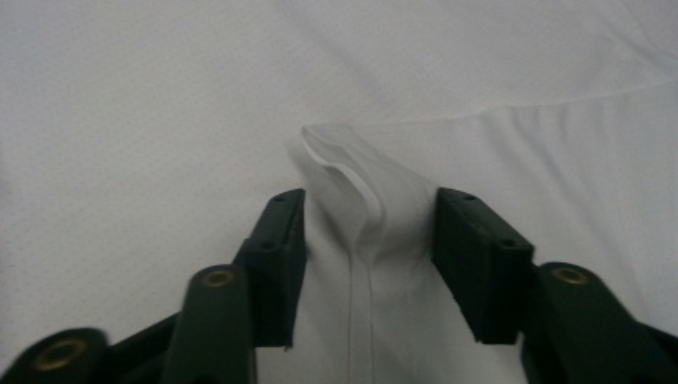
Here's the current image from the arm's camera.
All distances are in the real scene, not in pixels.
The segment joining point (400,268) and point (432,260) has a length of 0.9 cm.
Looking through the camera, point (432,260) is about 9.4 cm away.
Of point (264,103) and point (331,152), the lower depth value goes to point (331,152).
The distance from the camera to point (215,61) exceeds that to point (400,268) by 3.9 cm.
